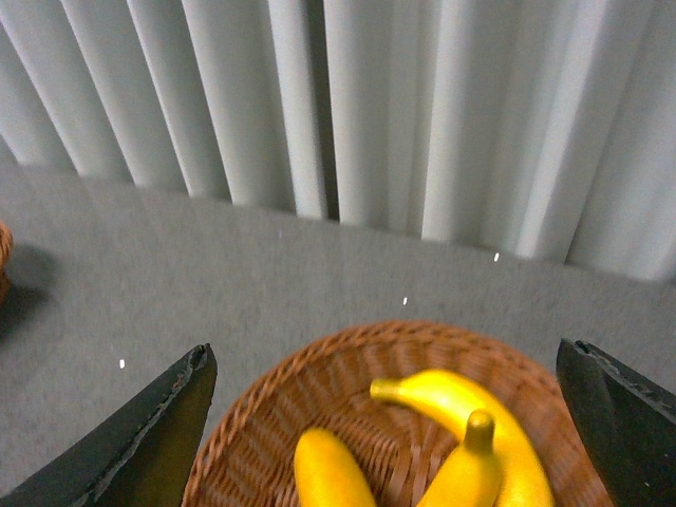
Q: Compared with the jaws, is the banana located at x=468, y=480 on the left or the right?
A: The answer is right.
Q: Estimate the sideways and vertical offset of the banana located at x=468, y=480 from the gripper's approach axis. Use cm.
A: It's 6.4cm right and 15.3cm down.
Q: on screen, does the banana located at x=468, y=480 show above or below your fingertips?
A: The banana located at x=468, y=480 appears below the fingertips in the photo.
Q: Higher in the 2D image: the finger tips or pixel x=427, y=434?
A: The finger tips are higher in the 2D image.
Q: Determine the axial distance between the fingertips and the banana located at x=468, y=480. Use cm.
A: The banana located at x=468, y=480 is 6.4cm ahead.
